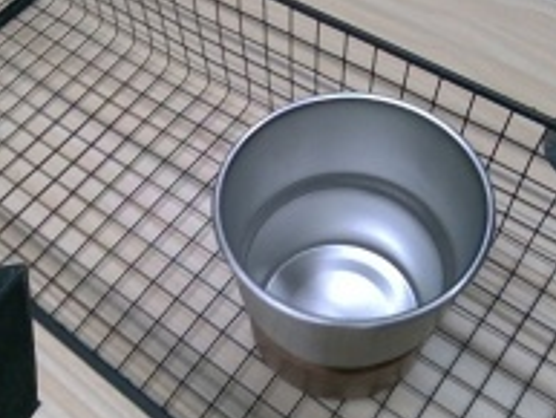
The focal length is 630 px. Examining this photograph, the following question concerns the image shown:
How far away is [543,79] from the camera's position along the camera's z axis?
0.311 meters

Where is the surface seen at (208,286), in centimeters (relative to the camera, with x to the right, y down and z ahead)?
(-2.9, 3.2, 25.7)

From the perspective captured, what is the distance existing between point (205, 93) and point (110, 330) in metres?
0.131

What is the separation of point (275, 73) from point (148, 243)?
4.37 inches

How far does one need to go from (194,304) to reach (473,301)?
11.1cm

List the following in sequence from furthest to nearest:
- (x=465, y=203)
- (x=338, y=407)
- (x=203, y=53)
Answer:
(x=203, y=53)
(x=338, y=407)
(x=465, y=203)

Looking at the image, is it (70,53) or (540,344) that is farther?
(70,53)

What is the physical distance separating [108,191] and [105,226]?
19 mm

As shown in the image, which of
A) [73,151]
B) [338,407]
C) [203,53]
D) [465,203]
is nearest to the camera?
[465,203]

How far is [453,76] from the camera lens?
21.6 cm

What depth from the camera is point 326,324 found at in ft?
0.518

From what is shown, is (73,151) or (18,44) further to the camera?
(18,44)

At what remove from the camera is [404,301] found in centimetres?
24.7

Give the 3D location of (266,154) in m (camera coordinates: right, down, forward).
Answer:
(-0.004, -0.017, 0.201)

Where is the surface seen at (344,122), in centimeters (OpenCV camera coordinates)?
(2.1, -2.7, 20.5)

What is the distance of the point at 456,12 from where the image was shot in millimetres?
338

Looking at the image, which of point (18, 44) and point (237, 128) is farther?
point (18, 44)

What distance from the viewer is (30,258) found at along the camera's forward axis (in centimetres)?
26.9

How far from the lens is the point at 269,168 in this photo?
0.207 meters

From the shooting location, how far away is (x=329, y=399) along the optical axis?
228 mm

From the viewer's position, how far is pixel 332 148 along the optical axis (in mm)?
214

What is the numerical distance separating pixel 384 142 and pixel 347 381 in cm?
7.9

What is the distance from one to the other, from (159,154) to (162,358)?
4.02 inches
